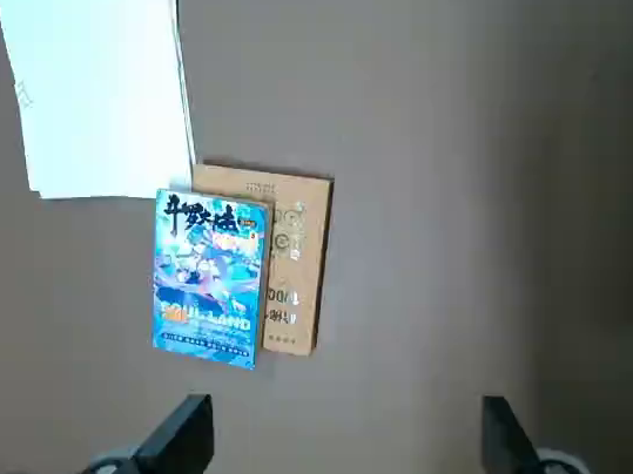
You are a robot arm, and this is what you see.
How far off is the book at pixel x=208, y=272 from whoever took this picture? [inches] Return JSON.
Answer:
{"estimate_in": 22.2}
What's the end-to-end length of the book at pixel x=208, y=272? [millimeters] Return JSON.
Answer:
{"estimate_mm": 211}
